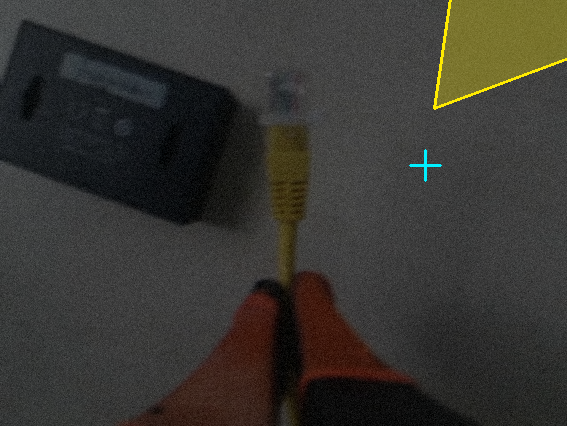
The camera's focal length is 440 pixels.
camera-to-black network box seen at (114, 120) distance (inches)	6.3
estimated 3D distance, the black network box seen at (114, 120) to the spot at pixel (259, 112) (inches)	2.2
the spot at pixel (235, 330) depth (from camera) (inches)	3.5
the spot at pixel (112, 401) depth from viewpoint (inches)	7.2
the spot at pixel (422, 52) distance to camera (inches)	7.0
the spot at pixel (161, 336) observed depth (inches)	7.2
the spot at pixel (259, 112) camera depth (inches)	7.1
